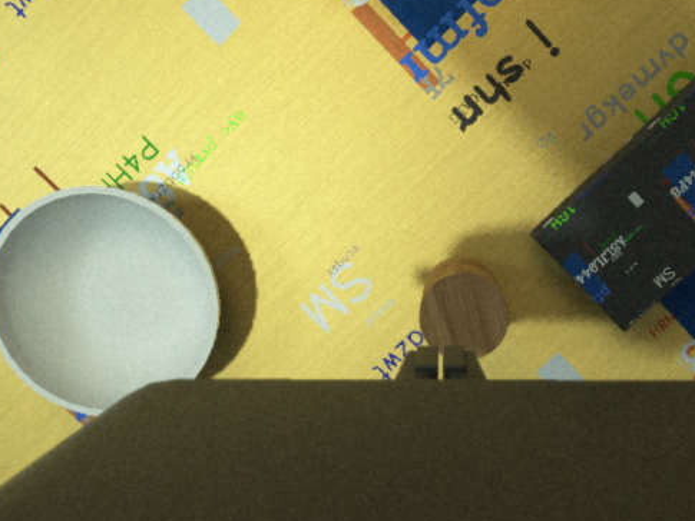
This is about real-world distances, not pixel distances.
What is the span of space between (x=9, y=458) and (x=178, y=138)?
0.176 metres

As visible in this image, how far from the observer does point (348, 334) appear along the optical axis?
29.1 cm

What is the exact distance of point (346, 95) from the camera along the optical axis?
278 millimetres

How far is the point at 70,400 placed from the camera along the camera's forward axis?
0.286 metres

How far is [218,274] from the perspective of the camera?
0.974 ft

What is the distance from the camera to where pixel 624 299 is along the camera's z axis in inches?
9.74

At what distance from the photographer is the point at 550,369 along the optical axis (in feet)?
0.915

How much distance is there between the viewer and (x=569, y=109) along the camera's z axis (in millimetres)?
263

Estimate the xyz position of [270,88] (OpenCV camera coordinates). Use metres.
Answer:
(-0.032, -0.075, 0.282)

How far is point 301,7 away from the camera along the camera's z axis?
0.276 metres

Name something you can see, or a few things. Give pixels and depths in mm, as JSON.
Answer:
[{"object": "cylinder", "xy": [463, 307], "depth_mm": 232}, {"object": "bowl", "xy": [99, 296], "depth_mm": 303}, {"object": "box", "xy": [682, 185], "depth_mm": 238}]

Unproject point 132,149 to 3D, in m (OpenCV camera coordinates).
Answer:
(-0.093, -0.049, 0.295)
